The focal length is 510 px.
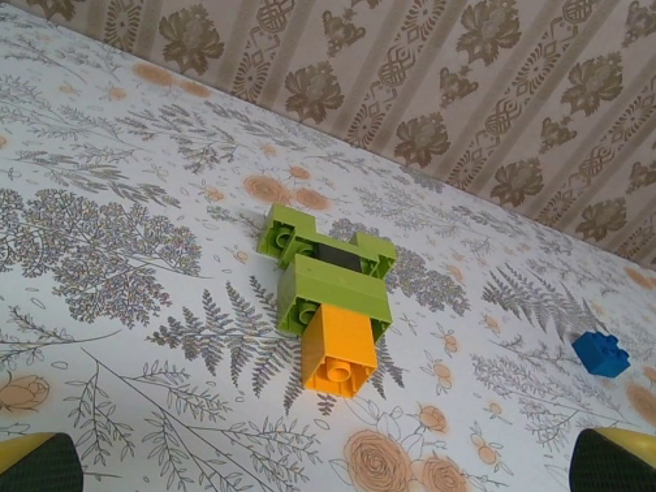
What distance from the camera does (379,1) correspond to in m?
0.523

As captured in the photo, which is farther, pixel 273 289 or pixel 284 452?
pixel 273 289

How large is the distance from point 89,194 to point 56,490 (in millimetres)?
275

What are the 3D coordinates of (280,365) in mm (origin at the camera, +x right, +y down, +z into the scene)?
(-27, 68, 286)

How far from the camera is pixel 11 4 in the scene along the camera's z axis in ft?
1.678

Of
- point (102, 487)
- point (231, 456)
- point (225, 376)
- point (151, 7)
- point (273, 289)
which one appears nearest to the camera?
point (102, 487)

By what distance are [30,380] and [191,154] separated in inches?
9.40

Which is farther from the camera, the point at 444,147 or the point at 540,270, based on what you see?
the point at 444,147

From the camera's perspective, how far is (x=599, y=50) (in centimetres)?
55.8

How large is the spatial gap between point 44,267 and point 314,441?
0.171 m

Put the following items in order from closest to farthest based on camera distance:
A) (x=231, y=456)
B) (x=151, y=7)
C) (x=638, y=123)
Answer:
1. (x=231, y=456)
2. (x=151, y=7)
3. (x=638, y=123)

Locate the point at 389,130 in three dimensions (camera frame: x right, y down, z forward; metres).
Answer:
(0.072, -0.135, 0.606)

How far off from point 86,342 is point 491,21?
49.8cm

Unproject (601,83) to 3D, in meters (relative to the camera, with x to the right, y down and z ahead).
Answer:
(0.306, -0.181, 0.580)

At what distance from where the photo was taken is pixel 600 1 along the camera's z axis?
53.0 cm

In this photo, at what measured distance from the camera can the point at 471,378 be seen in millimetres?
353

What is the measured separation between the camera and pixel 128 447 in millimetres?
214

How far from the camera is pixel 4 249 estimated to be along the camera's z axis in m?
0.264

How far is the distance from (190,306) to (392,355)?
0.442ft

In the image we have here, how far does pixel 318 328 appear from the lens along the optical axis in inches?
11.20

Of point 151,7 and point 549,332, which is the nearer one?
point 549,332

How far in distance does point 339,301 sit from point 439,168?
15.13 inches

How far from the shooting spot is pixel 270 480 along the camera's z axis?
23.0cm
